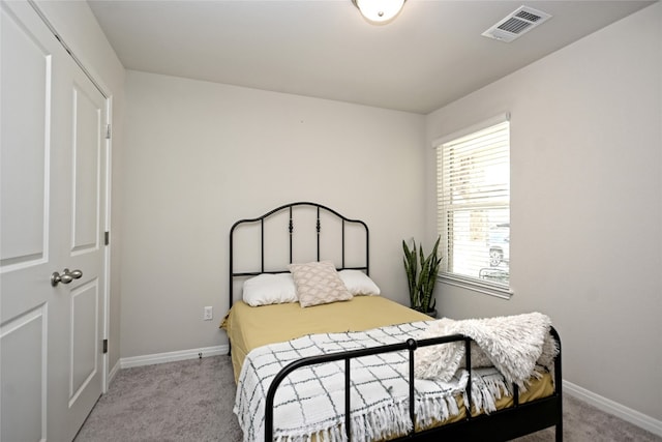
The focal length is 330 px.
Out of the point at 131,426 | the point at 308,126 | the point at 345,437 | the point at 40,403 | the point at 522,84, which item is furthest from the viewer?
the point at 308,126

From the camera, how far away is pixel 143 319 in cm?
276

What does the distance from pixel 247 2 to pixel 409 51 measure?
1203 mm

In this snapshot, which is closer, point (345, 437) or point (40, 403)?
point (345, 437)

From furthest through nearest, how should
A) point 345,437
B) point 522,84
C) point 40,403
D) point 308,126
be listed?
point 308,126, point 522,84, point 40,403, point 345,437

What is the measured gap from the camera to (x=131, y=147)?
9.04 feet

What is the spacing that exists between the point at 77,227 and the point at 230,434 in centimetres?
144

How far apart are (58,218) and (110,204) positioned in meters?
0.82

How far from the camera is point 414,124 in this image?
12.6ft

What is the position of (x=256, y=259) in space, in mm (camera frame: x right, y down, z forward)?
(-714, 365, 3100)

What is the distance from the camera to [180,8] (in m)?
1.97

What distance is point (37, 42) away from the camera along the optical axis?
137 centimetres

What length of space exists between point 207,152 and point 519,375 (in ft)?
9.21

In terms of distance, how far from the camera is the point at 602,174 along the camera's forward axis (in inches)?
84.7

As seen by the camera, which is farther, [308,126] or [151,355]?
[308,126]

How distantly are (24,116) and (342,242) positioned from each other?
103 inches

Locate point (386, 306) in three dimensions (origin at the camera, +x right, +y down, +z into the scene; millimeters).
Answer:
(446, 692, 2621)

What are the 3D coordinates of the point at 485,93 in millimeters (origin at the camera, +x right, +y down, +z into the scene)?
(1444, -1188, 3039)

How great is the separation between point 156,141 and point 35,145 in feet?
5.00

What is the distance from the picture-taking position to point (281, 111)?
3225 mm

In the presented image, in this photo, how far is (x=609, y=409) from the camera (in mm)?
2070

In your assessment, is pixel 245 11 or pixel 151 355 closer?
pixel 245 11

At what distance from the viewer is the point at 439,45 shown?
7.72 ft
